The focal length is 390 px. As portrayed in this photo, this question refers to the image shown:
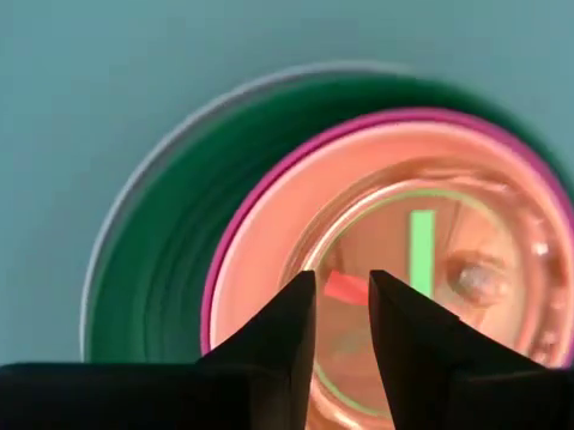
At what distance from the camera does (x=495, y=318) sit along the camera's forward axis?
0.666 feet

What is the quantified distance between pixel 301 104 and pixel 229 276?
90 mm

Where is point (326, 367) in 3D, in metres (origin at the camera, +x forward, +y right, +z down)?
(0.195, 0.020, 0.077)

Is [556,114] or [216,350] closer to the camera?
[216,350]

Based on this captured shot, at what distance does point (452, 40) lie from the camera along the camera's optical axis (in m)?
0.201

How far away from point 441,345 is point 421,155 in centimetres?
12.5

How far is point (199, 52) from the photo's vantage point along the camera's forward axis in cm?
18.5

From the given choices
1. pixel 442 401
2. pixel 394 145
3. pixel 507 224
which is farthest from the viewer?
pixel 507 224

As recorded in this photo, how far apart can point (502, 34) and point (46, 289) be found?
27.0 centimetres

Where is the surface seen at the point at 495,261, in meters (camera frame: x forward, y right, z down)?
(0.197, 0.109, 0.024)

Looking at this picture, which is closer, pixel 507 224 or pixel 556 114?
pixel 507 224

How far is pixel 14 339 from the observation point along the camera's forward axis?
0.194 m

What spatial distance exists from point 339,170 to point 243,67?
7.0 cm

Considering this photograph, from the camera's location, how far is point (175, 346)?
20.0cm

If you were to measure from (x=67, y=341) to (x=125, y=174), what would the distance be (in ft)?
0.295

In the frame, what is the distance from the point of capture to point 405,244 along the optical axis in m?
0.189

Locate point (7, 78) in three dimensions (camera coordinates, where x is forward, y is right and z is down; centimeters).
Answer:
(17.6, -12.3, -6.0)

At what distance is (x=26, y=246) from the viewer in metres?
0.188

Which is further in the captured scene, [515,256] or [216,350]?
[515,256]

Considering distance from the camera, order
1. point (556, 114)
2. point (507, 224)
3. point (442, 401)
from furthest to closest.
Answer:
1. point (556, 114)
2. point (507, 224)
3. point (442, 401)

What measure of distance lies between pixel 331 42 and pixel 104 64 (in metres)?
0.107

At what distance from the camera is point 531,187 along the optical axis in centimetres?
18.3

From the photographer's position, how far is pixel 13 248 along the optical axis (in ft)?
0.614
